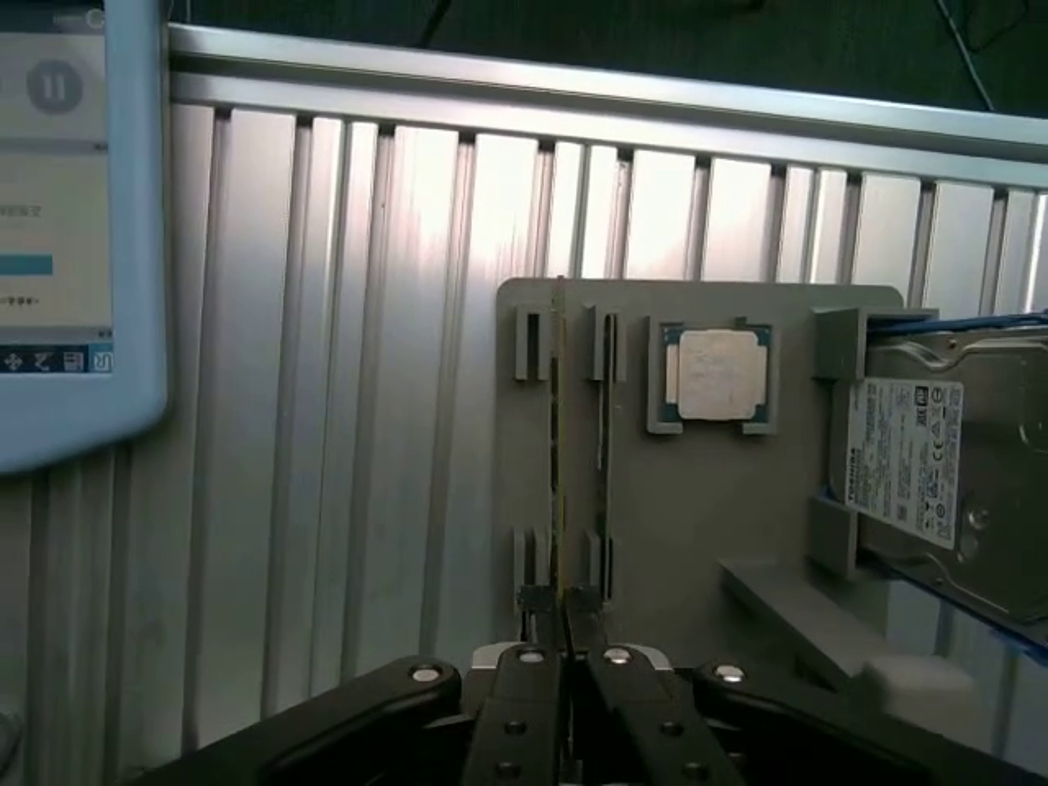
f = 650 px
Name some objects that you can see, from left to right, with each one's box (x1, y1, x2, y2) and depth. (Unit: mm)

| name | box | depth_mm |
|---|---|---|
| tablet with blue frame | [0, 0, 169, 472] | 284 |
| computer processor chip | [663, 326, 771, 422] | 309 |

